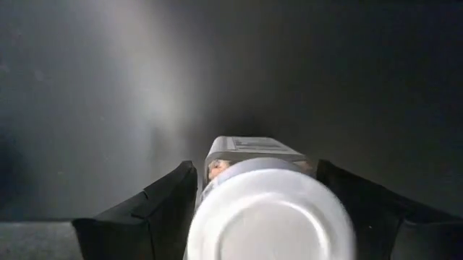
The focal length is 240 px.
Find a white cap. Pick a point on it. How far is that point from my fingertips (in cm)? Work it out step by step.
Where the fingertips would meet: at (255, 173), depth ≈ 11.0 cm
White cap: at (270, 216), depth ≈ 6.1 cm
Forward = object depth - fingertip depth = 6.1 - 11.0 = -4.9 cm
Right of the fingertips ≈ 0.0 cm
Down from the fingertips ≈ 0.3 cm
Total distance = sqrt(forward^2 + right^2 + down^2) = sqrt((-4.9)^2 + 0.0^2 + 0.3^2) = 4.9 cm
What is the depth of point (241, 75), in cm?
16.9
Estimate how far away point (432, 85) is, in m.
0.17
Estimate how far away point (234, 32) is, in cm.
16.7
